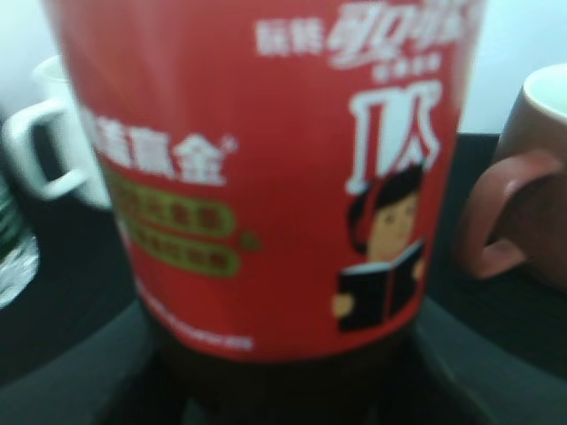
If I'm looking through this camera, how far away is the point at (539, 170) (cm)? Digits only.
17.7

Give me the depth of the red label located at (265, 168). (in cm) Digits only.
5.2

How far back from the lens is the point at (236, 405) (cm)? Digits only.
7.4

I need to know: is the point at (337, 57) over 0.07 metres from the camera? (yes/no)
no

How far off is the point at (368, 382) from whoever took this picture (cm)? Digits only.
7.7

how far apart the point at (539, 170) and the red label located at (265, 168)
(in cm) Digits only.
16.3

